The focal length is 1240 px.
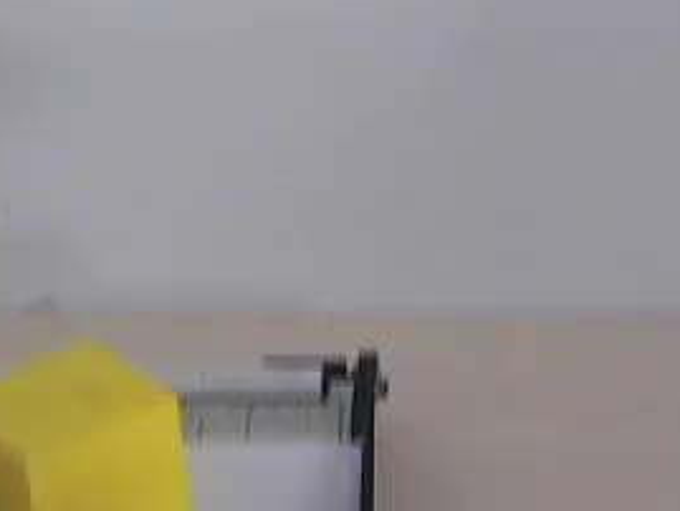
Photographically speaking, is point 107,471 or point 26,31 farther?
point 26,31

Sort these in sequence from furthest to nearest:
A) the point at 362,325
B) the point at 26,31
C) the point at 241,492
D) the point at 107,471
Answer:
the point at 362,325
the point at 26,31
the point at 241,492
the point at 107,471

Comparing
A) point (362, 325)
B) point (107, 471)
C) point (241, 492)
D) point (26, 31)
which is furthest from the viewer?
point (362, 325)

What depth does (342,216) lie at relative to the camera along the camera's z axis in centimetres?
69.6

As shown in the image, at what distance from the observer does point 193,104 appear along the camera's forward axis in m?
0.67

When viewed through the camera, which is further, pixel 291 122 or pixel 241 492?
pixel 291 122

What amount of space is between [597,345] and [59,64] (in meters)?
0.33

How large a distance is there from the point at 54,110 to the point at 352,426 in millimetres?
267

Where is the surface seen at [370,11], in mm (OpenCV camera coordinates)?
(16, -125, 645)

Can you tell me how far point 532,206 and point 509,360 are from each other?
0.09 m

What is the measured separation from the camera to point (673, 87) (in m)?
0.65

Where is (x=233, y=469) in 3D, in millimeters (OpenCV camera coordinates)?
(-43, 87, 502)

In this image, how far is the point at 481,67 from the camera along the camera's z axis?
654 millimetres

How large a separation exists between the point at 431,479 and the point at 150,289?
23.8cm

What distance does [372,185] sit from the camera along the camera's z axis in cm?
68.7

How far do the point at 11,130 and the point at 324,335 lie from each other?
20.6cm

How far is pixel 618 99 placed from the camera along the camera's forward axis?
65.7 centimetres

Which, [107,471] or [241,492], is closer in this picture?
[107,471]

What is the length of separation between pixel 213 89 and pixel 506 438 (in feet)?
0.79

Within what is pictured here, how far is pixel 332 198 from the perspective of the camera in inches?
27.25

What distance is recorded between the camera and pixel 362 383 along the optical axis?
1.838 feet

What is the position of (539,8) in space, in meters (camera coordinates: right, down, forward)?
(0.101, -0.125, 0.639)

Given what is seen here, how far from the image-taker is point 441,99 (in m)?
0.66
